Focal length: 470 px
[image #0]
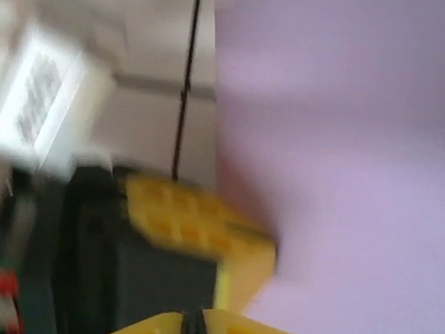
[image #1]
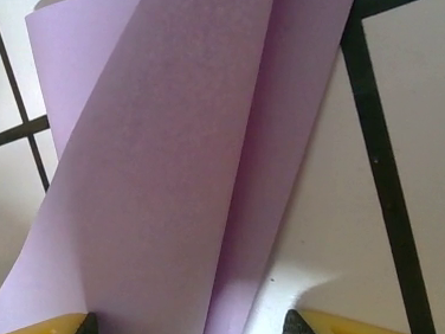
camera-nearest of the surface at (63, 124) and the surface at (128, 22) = The surface at (128, 22)
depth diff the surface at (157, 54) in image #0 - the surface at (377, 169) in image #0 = 2.4 inches
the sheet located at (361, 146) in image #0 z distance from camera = 6.6 inches
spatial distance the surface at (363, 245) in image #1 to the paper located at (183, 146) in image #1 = 1.4 inches
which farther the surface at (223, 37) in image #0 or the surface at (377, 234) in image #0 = The surface at (223, 37) in image #0
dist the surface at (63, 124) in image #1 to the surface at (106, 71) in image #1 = 1.3 inches
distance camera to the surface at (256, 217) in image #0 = 7.6 inches
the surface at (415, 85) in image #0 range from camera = 6.1 inches
